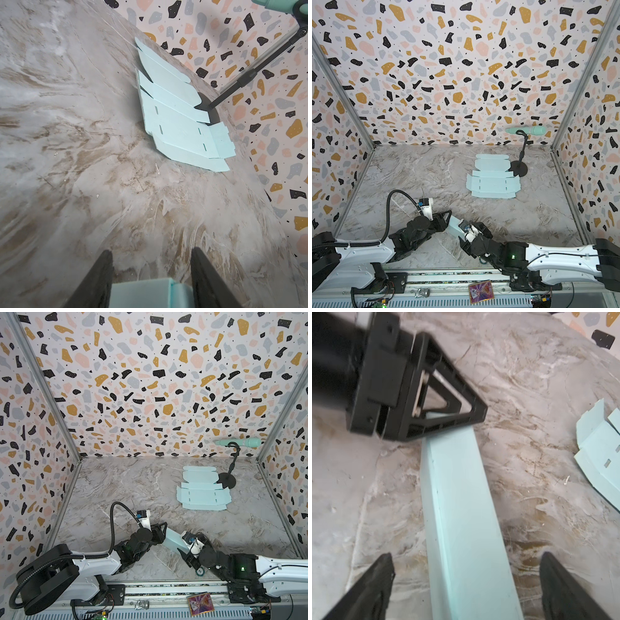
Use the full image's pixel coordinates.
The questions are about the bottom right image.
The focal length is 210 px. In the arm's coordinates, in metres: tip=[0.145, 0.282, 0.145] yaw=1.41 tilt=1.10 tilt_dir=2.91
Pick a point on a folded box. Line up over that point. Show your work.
Folded box: at (464, 518)
Where the gripper would land: (457, 572)
Offset right in the image: about 0.004 m
Offset up in the image: about 0.028 m
Image right, in the arm's axes = (cos(yaw), sin(yaw)) = (cos(1.41), sin(1.41)) = (0.160, 0.987)
Image up, in the arm's axes = (-sin(yaw), cos(yaw)) = (-0.987, 0.160)
Move = offset right * image right + offset up * image up = 0.004 * (0.160, 0.987) + 0.028 * (-0.987, 0.160) = (-0.027, 0.008) m
Goal = tip + move = (0.145, 0.282) + (-0.027, 0.008) = (0.118, 0.290) m
Distance to move = sqrt((-0.027)^2 + 0.008^2) = 0.028 m
Lined up already (within 0.02 m)? 0.028 >= 0.02, so no
